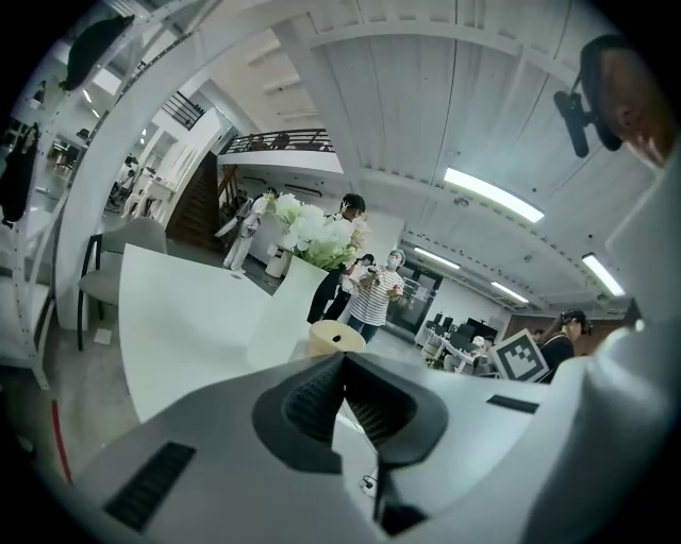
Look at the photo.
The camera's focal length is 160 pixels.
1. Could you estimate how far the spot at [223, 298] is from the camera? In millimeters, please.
Looking through the camera, the spot at [223, 298] is about 465 millimeters away.
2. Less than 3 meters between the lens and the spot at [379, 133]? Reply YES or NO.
YES
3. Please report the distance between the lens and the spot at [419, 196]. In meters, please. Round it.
The distance from the camera to the spot at [419, 196] is 2.42 meters.
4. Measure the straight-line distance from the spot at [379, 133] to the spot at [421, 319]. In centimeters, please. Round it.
From the spot at [379, 133] to the spot at [421, 319] it is 430 centimeters.
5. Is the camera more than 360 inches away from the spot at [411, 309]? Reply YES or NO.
NO
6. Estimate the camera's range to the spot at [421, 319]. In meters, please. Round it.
In this image, the depth of the spot at [421, 319] is roughly 4.07 meters.
